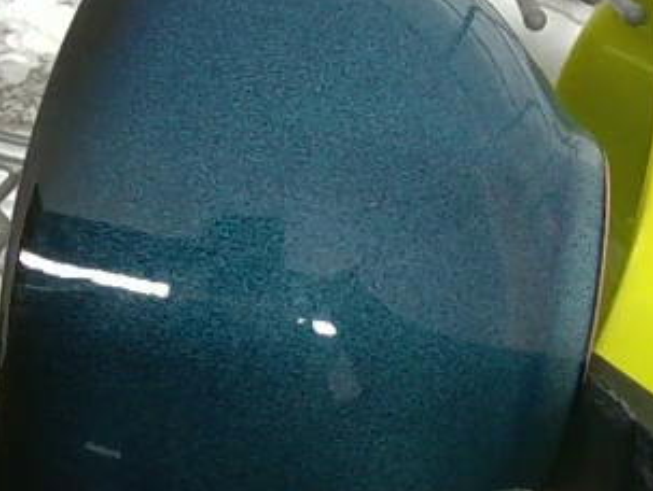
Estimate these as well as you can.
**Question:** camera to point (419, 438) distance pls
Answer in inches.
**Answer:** 3.8

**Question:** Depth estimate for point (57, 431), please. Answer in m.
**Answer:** 0.091

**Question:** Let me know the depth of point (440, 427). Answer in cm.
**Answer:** 9.7

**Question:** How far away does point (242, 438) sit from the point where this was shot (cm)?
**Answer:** 9.0

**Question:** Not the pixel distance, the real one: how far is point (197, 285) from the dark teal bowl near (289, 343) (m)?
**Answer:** 0.011

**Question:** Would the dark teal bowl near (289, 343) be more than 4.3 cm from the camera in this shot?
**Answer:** yes

